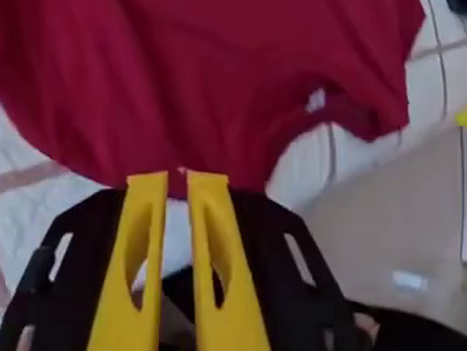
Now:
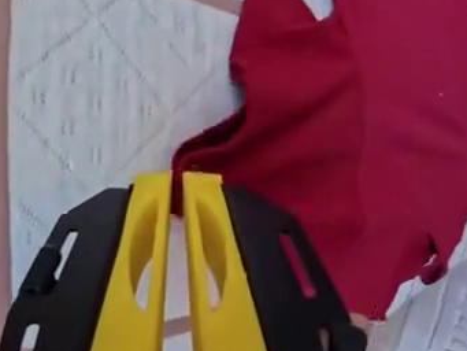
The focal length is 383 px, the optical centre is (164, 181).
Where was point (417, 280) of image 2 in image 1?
[333, 134]
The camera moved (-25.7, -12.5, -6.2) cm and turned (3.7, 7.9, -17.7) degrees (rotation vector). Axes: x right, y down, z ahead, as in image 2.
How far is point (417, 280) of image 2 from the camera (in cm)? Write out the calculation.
Match in image 1: (333, 134)
Lens distortion: too large to triangulate
Depth: about 51.6 cm
